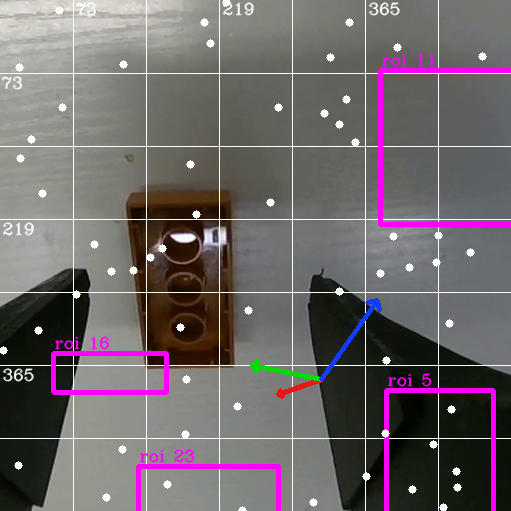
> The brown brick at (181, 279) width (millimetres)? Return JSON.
{"result_mm": 31}
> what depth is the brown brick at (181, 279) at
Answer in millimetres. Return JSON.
{"result_mm": 173}
